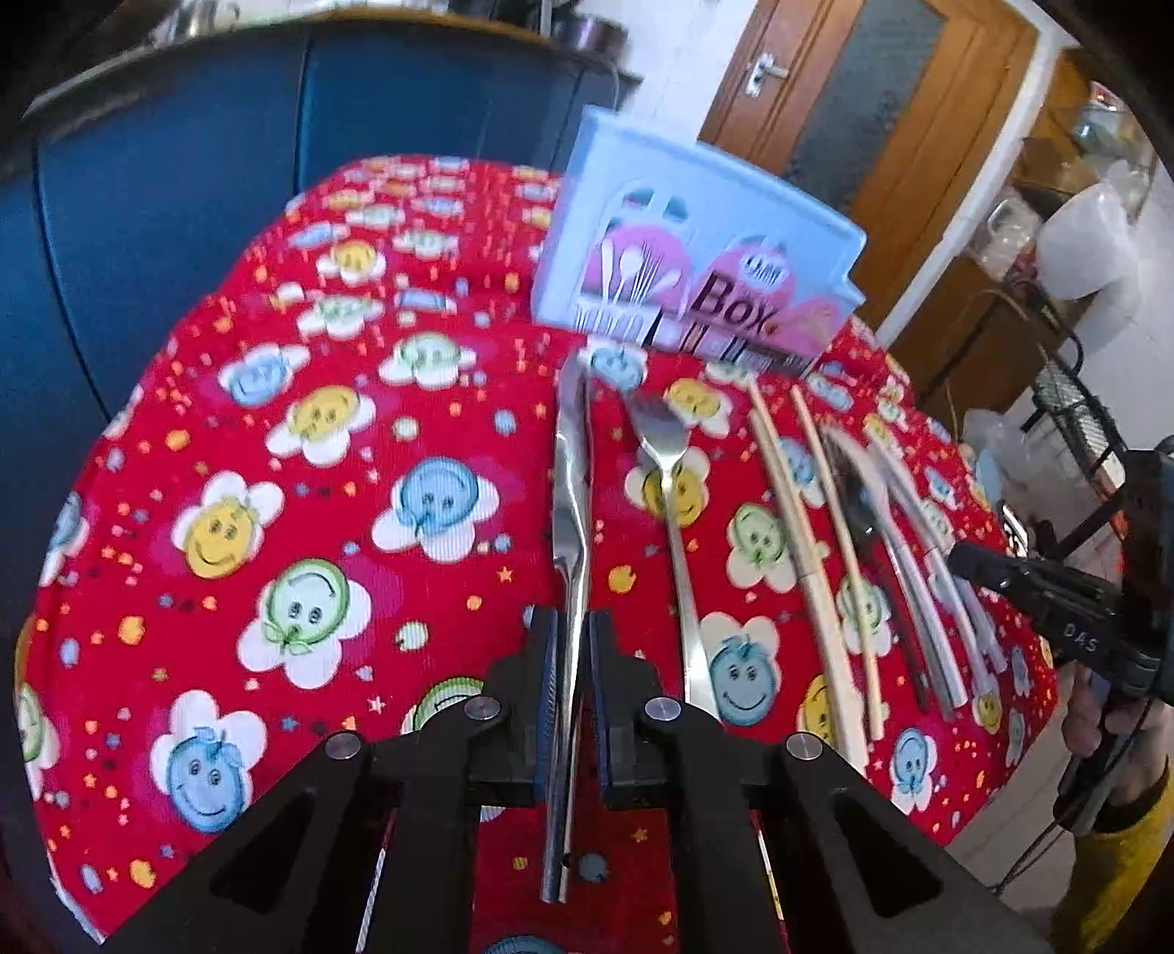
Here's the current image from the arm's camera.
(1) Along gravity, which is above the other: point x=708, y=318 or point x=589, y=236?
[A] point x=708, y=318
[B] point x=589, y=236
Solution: [B]
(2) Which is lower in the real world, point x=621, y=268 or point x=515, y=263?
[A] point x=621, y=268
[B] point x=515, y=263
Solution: [B]
